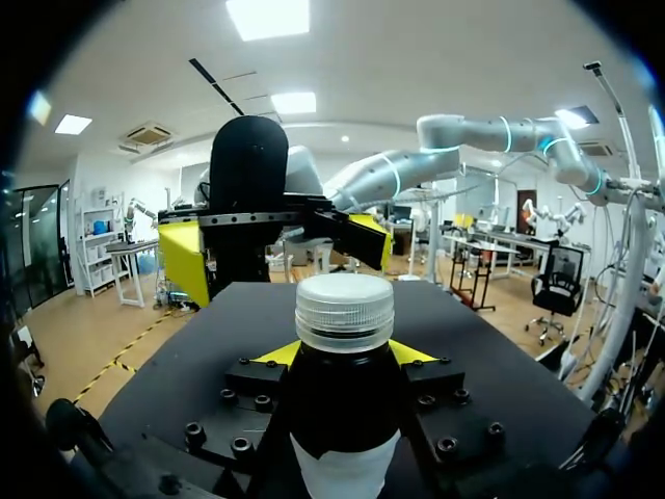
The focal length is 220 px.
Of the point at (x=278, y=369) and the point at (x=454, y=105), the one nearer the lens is the point at (x=278, y=369).
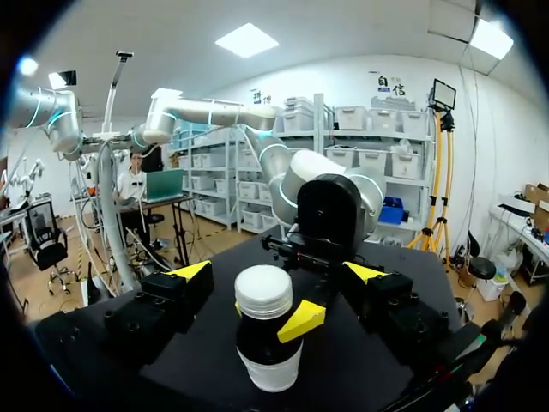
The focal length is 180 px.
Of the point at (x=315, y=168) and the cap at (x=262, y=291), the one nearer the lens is the cap at (x=262, y=291).
